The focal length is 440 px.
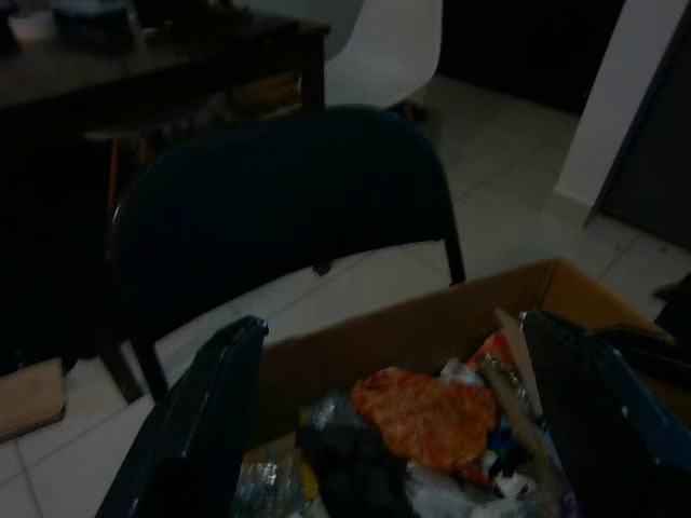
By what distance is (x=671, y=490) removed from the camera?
0.213 feet

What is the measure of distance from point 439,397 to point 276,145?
1.016 feet

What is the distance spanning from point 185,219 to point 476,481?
0.37 metres

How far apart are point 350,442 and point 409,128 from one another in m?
0.36

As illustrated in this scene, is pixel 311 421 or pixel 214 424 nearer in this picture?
pixel 214 424

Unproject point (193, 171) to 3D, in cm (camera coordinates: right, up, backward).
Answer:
(-15.8, 8.8, -44.1)

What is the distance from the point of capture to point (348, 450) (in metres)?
0.40

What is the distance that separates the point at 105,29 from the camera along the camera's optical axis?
86.9cm

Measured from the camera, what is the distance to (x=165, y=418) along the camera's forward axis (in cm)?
7.1

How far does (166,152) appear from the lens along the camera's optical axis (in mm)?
432

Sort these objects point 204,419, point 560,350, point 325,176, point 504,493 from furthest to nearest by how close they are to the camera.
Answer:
point 325,176
point 504,493
point 560,350
point 204,419

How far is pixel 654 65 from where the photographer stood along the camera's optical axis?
1.13 metres

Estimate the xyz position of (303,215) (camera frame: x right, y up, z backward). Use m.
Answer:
(-0.054, 0.049, -0.507)

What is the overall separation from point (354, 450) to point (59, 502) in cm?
77.8

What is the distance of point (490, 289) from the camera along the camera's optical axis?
52.8 cm

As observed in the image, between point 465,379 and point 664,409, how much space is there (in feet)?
1.45

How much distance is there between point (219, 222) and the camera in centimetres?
46.2

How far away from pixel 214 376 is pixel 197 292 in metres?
0.41

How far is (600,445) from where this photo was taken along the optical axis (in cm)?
7.6

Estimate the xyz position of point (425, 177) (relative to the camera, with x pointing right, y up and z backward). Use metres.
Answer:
(0.094, 0.102, -0.557)

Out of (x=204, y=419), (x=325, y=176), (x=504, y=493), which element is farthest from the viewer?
(x=325, y=176)

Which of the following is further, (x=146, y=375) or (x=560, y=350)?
(x=146, y=375)

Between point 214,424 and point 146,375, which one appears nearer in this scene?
point 214,424
